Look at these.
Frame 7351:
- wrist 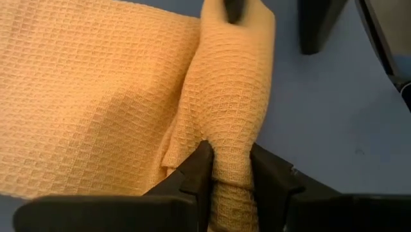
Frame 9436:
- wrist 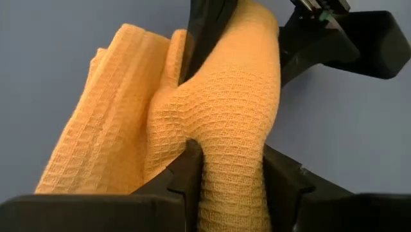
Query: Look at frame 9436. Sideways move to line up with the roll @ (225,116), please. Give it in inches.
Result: 0.1 in left
